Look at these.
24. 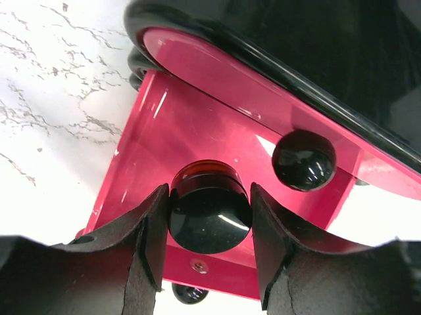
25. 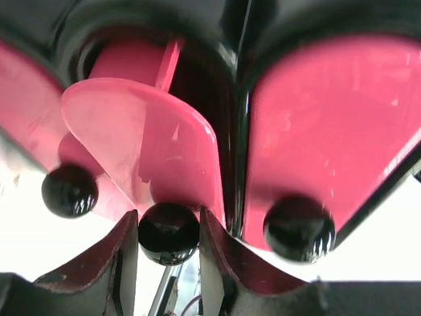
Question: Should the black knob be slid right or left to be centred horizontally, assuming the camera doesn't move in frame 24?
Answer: left

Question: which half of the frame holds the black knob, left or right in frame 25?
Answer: left

